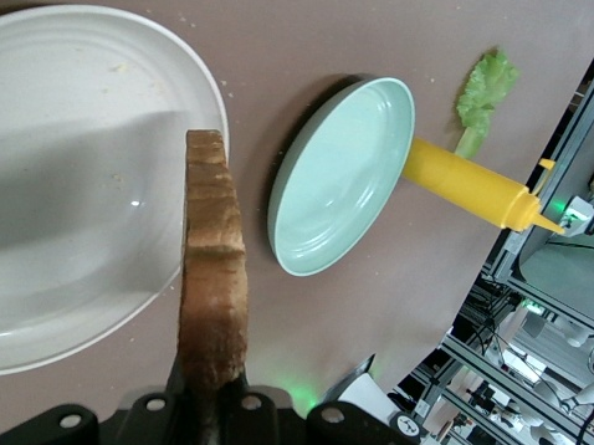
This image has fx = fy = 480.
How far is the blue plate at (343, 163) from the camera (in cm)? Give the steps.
Actual span ≈ 19.6 cm
Opposite edges: (283, 266), (395, 80)
Span in the image = √((395 − 283)² + (266 − 80)²) = 217 px
Depth = focal length × actual span / span in the image = 480 × 19.6 / 217 = 43.4 cm
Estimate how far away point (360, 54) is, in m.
0.413
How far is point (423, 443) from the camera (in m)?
0.789
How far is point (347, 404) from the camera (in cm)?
11.4
